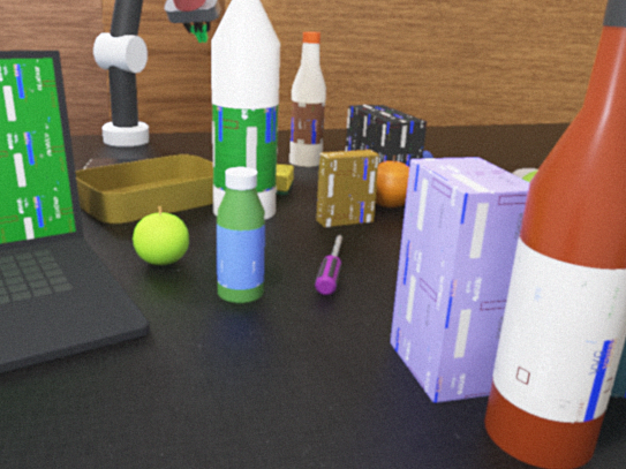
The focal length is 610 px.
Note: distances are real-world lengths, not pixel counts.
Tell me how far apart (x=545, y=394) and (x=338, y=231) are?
1.459ft

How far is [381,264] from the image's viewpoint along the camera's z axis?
0.720 m

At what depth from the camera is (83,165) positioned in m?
1.049

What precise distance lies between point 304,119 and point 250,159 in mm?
308

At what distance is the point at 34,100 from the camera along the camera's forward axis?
0.663 metres

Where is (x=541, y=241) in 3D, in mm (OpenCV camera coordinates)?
(140, 4, 377)

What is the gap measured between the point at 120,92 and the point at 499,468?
0.987 metres

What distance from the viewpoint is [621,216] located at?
0.350 meters

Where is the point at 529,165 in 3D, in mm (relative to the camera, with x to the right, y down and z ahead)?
(422, -135, 1193)

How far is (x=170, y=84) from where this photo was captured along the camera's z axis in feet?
7.396

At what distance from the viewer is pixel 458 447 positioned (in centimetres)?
43.2

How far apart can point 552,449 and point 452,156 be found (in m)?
0.885

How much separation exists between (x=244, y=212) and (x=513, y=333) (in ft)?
0.912

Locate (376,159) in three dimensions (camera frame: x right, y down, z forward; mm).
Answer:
(85, -101, 819)

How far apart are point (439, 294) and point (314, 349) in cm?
13.8

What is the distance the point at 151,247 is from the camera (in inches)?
25.83

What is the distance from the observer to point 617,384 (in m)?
0.494

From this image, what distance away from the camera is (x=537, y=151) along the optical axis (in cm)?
130.8
